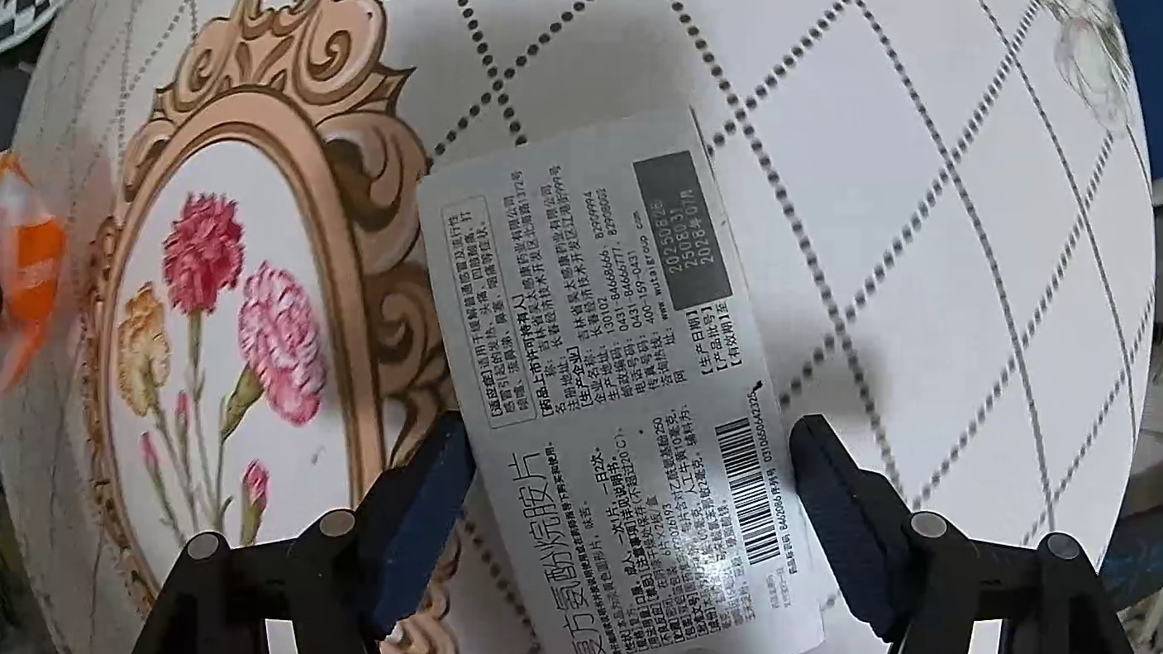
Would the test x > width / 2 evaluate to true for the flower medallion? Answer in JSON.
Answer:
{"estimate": "no"}
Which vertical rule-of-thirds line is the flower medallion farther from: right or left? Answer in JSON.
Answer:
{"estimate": "right"}
